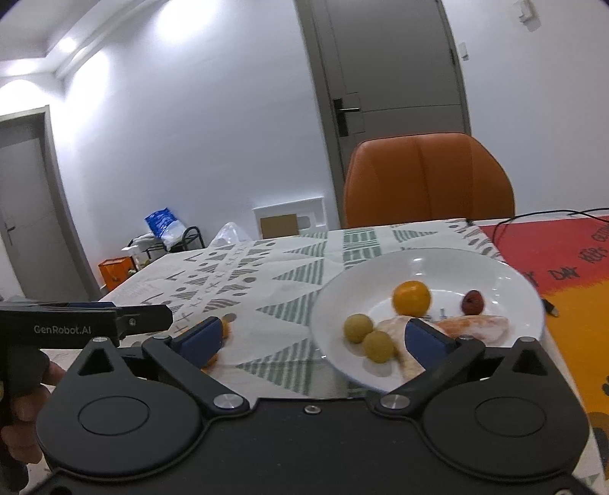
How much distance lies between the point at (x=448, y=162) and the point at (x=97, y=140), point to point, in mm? 2607 mm.
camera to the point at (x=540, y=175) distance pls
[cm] 81.2 cm.
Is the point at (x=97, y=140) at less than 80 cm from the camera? No.
